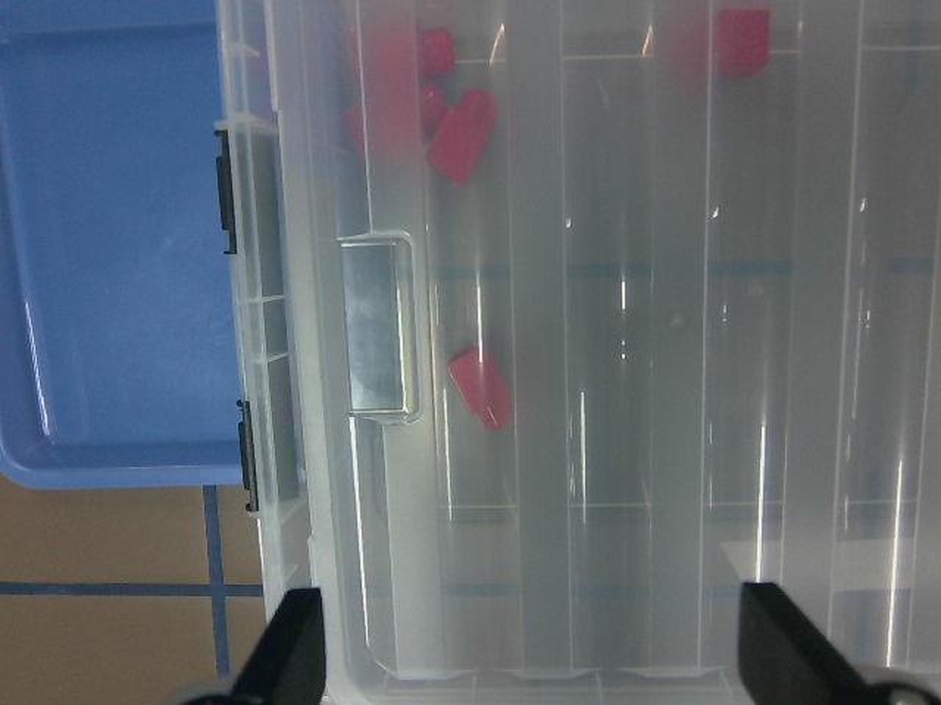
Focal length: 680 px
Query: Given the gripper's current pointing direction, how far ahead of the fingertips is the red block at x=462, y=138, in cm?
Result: Close to 15.0 centimeters.
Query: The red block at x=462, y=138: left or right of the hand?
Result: Left for the red block at x=462, y=138.
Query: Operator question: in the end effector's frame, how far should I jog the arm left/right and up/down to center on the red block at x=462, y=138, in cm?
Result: It's 1.9 centimeters to the left and 13.5 centimeters up.
